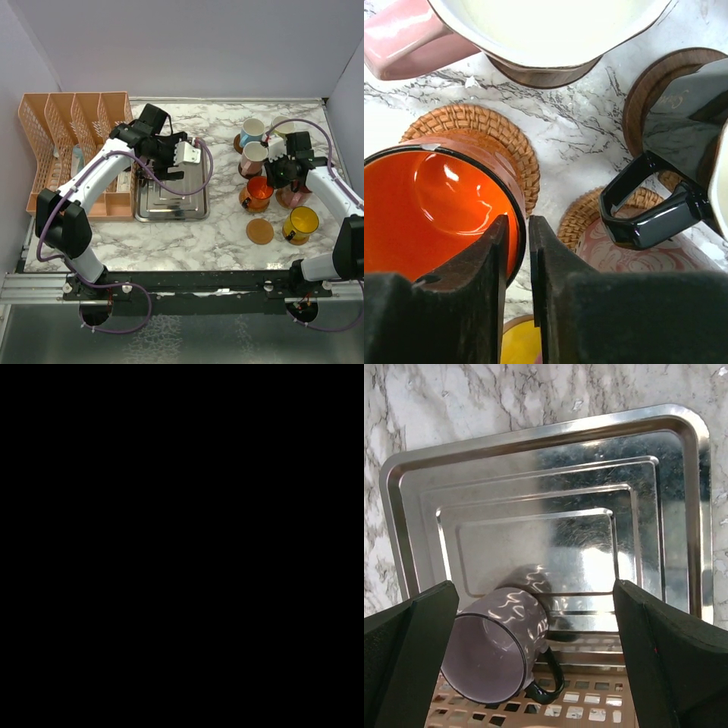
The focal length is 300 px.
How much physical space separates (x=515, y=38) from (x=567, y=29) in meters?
0.016

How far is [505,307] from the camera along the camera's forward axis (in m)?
0.255

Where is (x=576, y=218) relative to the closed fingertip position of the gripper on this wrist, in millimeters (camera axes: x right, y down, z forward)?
(37, 9, 81)

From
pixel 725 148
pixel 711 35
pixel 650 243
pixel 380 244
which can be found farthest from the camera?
pixel 711 35

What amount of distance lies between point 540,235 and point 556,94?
0.411 feet

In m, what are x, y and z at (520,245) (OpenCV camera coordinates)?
(-0.012, 0.031, 0.145)

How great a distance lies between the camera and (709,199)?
0.352 feet

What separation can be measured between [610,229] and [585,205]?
0.312ft

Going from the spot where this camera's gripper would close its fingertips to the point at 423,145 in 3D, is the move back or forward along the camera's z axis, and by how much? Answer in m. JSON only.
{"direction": "back", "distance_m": 0.023}

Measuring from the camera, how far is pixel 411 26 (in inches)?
3.76

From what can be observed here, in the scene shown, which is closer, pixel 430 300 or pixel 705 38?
pixel 430 300

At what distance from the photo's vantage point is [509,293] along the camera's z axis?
25.1 centimetres

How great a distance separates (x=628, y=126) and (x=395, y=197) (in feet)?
0.513

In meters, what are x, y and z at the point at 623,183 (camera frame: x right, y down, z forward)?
(0.043, 0.001, 0.168)

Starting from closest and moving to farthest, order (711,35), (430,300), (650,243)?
(430,300), (650,243), (711,35)

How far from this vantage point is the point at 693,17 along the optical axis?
0.645 ft

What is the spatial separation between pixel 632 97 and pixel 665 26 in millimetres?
50

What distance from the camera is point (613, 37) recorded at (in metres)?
0.088

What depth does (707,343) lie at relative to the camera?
0.030 metres

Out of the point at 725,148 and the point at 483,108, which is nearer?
the point at 725,148

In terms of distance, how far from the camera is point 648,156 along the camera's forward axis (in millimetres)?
176

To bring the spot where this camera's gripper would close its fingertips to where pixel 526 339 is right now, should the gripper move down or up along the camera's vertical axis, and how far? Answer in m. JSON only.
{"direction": "down", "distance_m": 0.107}

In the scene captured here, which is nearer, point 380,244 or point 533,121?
point 380,244

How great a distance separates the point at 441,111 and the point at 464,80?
26 mm

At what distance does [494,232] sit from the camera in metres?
0.116

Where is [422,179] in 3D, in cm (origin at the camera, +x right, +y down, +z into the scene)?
(-7.9, -0.2, 18.8)

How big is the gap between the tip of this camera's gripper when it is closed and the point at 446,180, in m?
0.072
